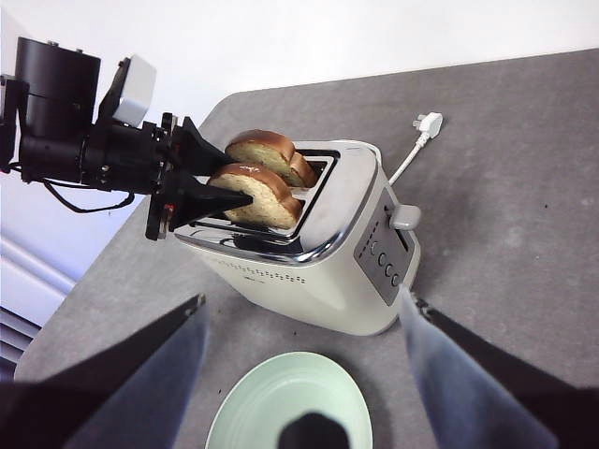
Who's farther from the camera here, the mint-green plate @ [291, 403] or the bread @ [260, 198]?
mint-green plate

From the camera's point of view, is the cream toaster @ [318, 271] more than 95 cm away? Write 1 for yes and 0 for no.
0

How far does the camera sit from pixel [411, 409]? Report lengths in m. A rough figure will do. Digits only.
0.43

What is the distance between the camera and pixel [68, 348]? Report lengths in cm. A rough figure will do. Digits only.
75

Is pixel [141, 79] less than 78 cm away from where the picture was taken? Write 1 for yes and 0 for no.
1

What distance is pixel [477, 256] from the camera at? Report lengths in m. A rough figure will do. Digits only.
0.50

